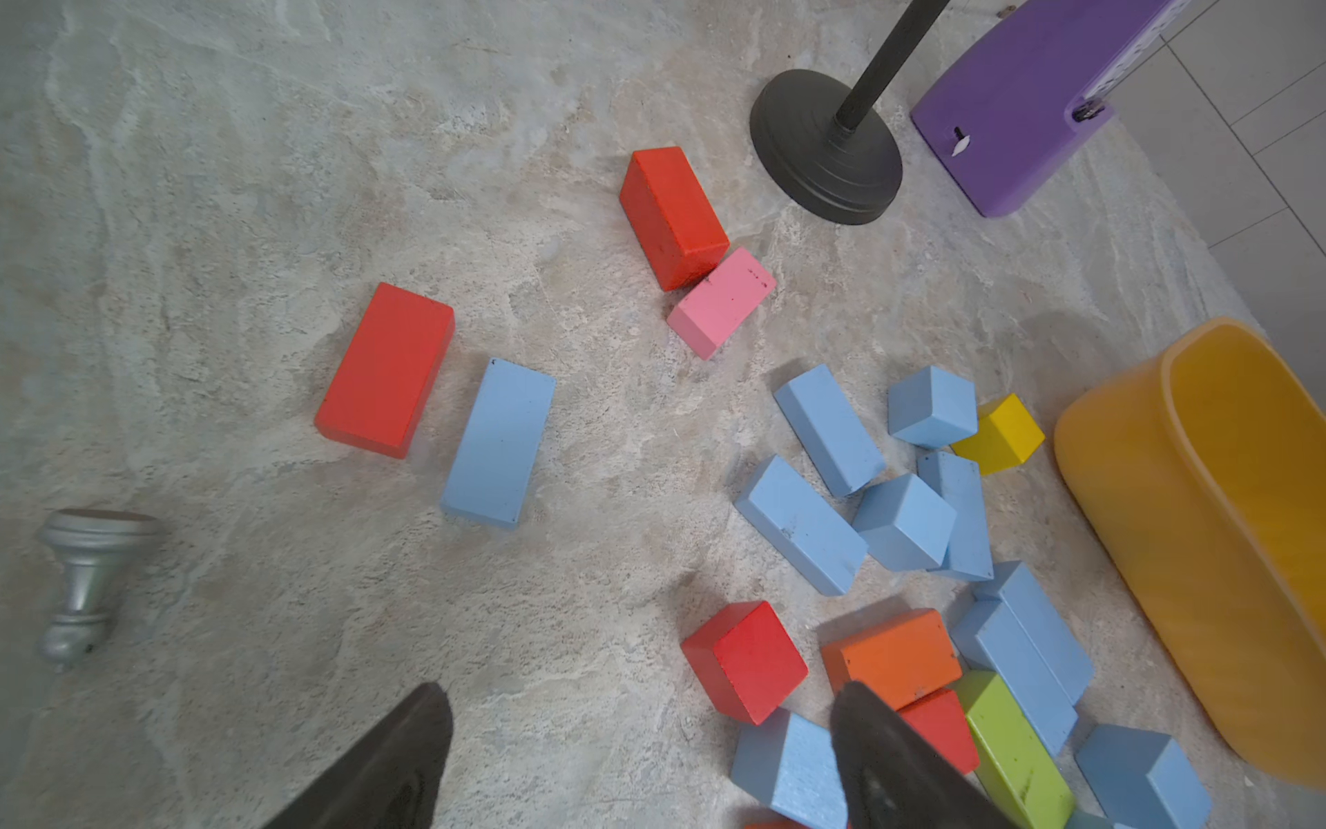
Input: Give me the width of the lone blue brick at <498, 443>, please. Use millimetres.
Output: ~28 mm
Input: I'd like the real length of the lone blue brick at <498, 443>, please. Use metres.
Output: ~0.058 m
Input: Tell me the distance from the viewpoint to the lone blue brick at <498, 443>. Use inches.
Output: ~6.9 in
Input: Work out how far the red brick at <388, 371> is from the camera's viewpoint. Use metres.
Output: ~0.171 m
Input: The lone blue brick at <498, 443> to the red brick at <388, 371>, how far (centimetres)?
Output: ~4.7 cm
